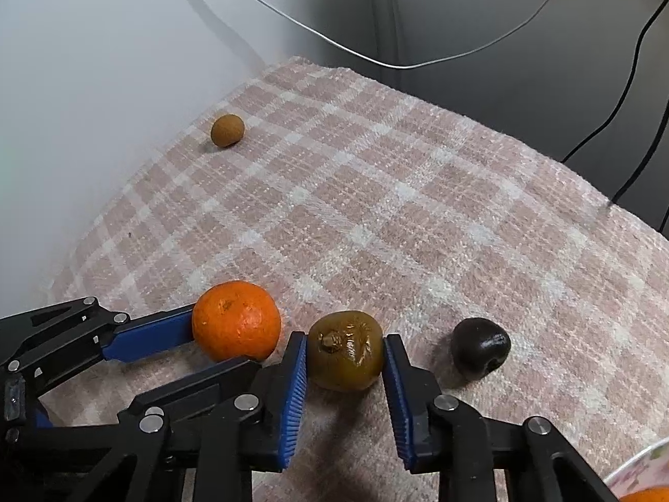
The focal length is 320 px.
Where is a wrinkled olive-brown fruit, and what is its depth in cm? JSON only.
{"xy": [346, 357], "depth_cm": 10.7}
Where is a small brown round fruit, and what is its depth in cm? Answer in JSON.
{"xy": [227, 130], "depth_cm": 21.4}
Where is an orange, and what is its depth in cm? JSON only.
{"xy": [236, 320], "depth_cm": 12.0}
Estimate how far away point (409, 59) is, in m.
0.346
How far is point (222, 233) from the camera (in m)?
0.182
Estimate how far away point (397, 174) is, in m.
0.182
